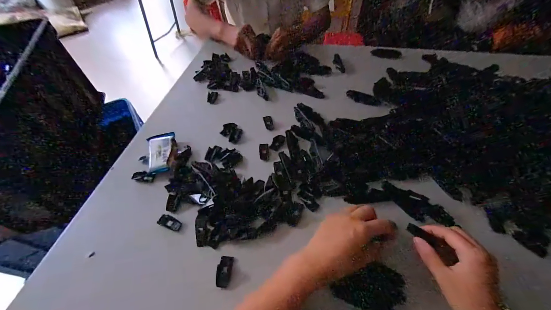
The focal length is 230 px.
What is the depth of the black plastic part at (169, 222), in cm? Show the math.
Opposite edges: (159, 217), (181, 227)
Real span ≈ 4.0 cm
Apparent span = √((181 - 159)² + (227 - 217)²) = 24 px
Distance from the camera = focal length · real span / apparent span = 230 · 4.0 / 24 = 38.3 cm
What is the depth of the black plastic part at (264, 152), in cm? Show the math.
Opposite edges: (263, 143), (265, 161)
Real span ≈ 3.5 cm
Apparent span = √((265 - 263)² + (161 - 143)²) = 18 px
Distance from the camera = focal length · real span / apparent span = 230 · 3.5 / 18 = 44.7 cm
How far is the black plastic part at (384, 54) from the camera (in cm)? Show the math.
Opposite edges: (370, 52), (402, 55)
Real span ≈ 8.6 cm
Apparent span = √((402 - 370)² + (55 - 52)²) = 32 px
Distance from the camera = focal length · real span / apparent span = 230 · 8.6 / 32 = 61.8 cm
